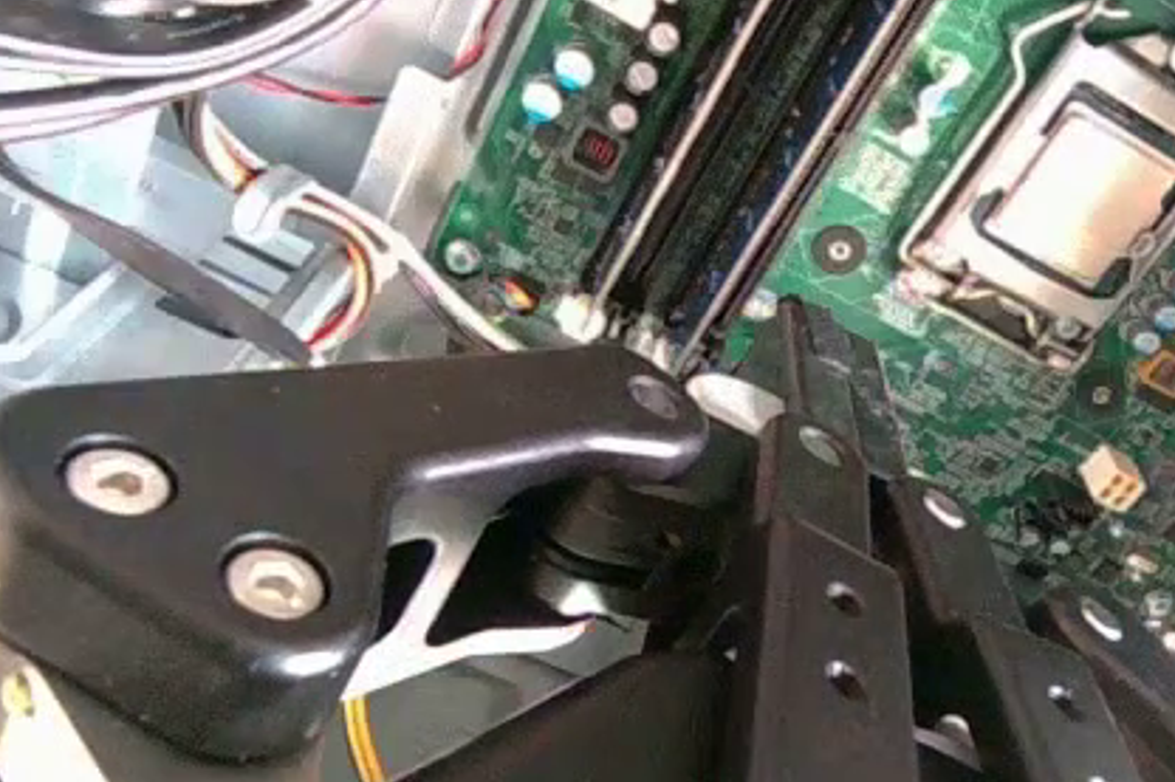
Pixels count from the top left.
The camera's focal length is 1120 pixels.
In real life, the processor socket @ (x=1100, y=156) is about 0.065 metres long.
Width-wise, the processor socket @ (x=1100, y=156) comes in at 0.045 metres.
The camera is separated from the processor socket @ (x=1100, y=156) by 0.214 metres.
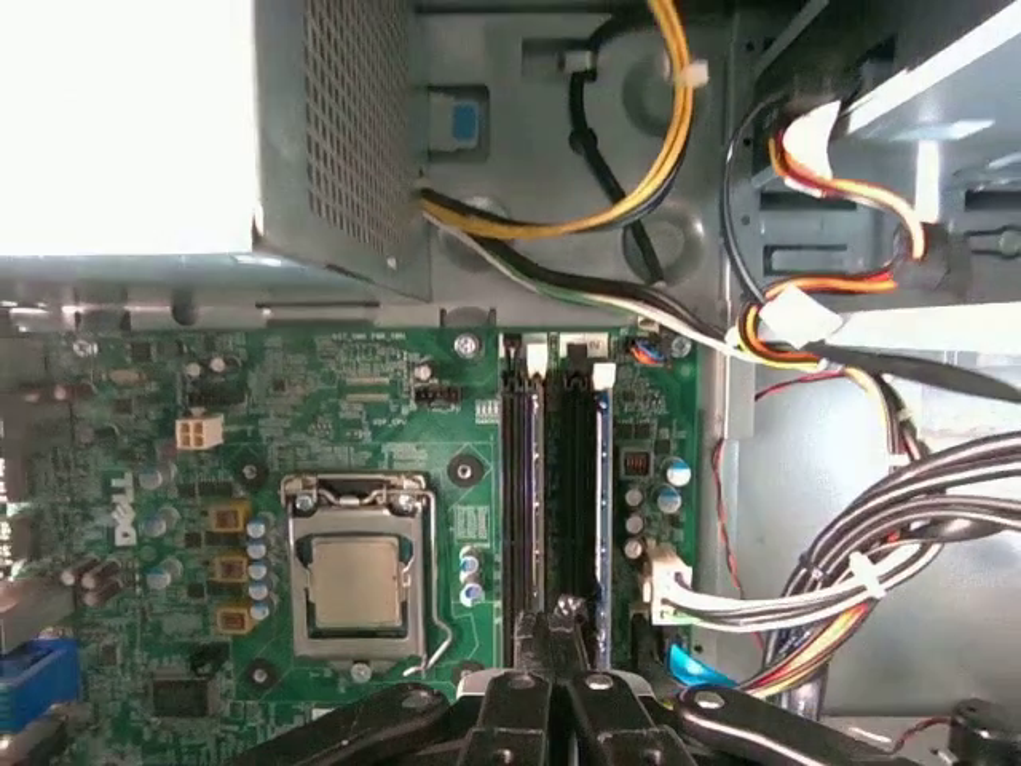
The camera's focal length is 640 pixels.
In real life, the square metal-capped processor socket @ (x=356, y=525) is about 0.066 metres long.
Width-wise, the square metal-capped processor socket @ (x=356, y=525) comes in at 0.046 metres.
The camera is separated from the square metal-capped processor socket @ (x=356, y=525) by 0.217 metres.
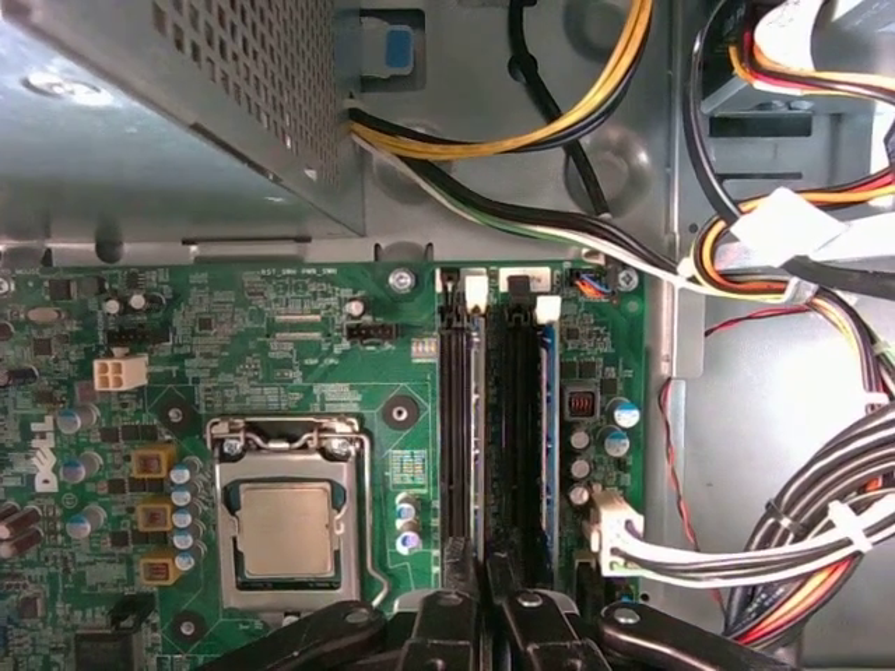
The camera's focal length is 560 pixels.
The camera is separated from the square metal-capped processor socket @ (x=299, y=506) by 0.181 metres.
